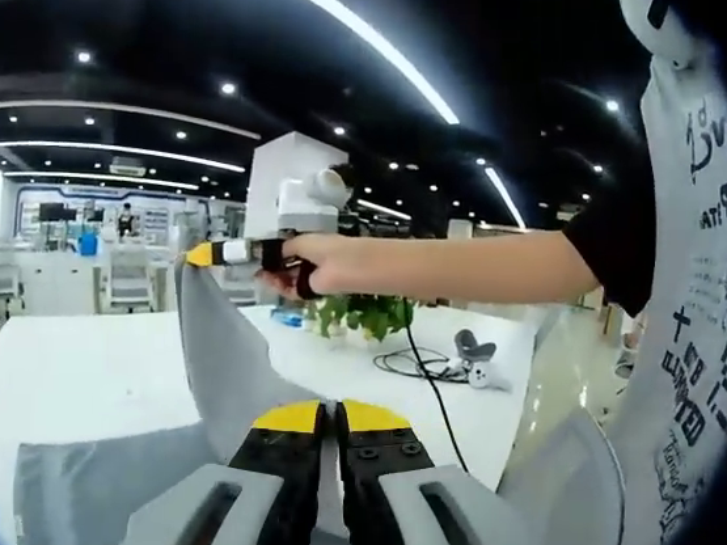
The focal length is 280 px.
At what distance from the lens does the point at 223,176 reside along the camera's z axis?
17.694ft

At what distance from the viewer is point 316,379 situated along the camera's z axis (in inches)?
25.63

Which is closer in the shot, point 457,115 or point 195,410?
point 195,410

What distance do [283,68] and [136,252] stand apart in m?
2.416

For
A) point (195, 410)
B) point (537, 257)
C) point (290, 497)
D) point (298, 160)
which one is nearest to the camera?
point (290, 497)

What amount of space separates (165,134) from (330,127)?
284.1 cm

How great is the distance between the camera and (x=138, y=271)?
198.8cm

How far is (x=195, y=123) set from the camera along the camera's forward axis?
3.276m

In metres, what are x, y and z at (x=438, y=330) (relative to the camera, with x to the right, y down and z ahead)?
(0.355, 0.273, 1.265)

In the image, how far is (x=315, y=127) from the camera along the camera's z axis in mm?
3546

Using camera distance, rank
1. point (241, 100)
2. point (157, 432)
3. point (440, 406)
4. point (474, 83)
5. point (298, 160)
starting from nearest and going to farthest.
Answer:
point (157, 432) < point (440, 406) < point (474, 83) < point (241, 100) < point (298, 160)

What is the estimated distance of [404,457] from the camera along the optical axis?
67 millimetres

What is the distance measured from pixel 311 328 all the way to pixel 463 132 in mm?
3606

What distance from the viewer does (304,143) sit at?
11.565 feet

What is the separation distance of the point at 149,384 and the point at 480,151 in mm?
4596

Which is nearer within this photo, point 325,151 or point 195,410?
point 195,410

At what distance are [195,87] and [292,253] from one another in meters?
3.558

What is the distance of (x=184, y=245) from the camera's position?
3012 mm

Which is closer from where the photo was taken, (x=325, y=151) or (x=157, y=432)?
(x=157, y=432)

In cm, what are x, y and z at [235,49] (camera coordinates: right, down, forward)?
(-121.8, -224.4, 186.7)

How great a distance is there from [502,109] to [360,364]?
346.3 centimetres

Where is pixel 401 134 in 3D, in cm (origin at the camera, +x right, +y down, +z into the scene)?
(57.4, -198.3, 363.4)

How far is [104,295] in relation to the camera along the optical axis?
171.2cm
